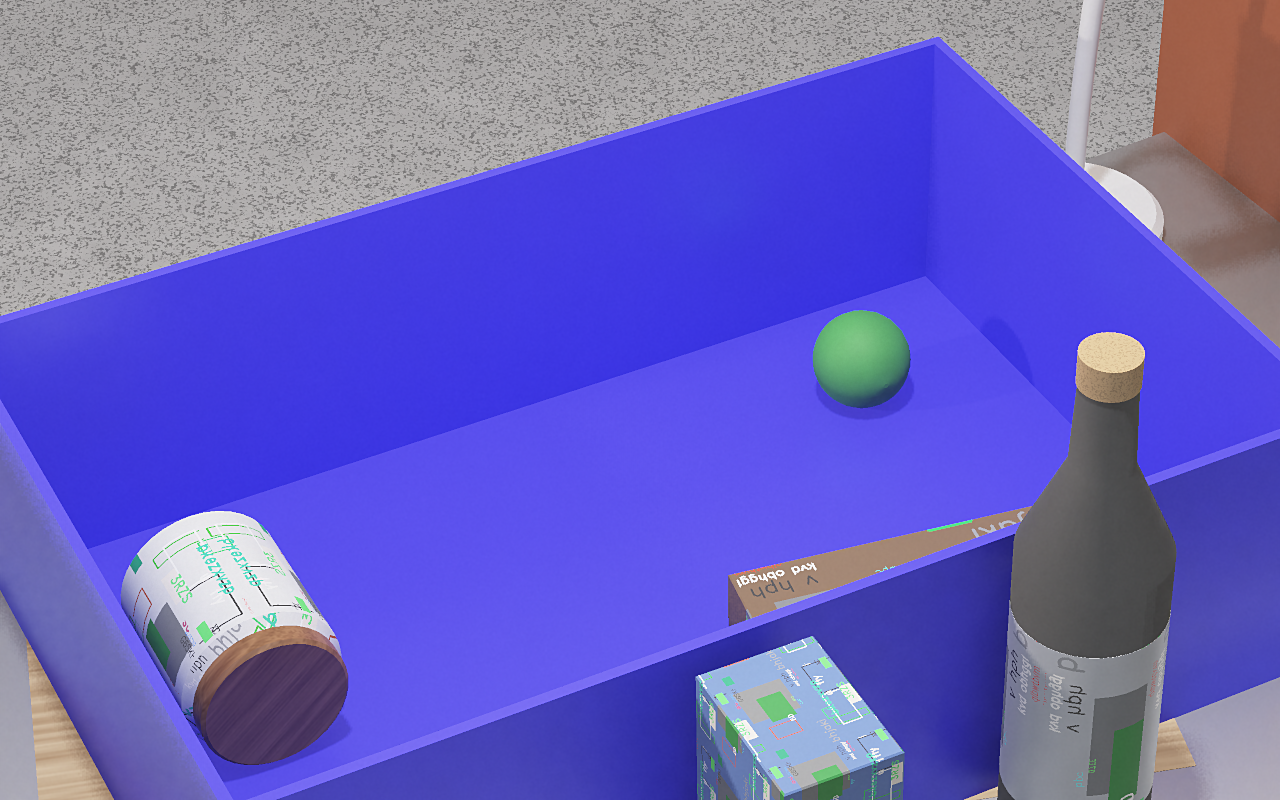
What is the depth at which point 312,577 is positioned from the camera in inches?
73.03

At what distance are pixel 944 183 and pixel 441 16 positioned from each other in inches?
62.05

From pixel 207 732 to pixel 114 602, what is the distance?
13.5 cm

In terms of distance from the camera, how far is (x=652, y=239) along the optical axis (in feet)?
6.38

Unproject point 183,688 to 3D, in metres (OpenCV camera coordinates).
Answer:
(-0.231, 0.146, 1.703)

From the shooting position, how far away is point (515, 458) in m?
1.93

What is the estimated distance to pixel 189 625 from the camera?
1710mm

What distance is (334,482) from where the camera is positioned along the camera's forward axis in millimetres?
1919

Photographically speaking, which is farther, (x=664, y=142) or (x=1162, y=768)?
(x=664, y=142)

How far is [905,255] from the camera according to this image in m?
2.04

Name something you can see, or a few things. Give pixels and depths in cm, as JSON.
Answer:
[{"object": "bottle", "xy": [1089, 604], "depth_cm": 155.5}]

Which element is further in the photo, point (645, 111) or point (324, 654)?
point (645, 111)

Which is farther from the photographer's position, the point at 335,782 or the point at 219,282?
the point at 219,282

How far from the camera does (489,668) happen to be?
179.4 cm

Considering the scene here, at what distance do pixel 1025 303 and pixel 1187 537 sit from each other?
1.001 ft

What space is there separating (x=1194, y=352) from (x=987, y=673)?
0.785 ft

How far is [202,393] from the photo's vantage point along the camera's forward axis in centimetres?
185.3

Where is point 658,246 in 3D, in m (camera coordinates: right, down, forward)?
(0.011, -0.089, 1.948)
